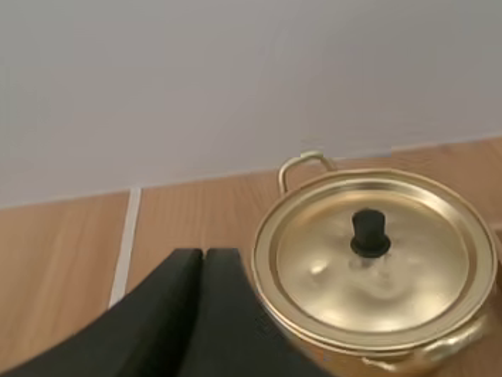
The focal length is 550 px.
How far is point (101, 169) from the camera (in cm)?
58.6
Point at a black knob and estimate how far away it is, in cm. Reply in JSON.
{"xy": [370, 241], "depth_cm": 37.6}
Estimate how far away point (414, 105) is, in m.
0.566
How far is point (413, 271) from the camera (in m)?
0.366
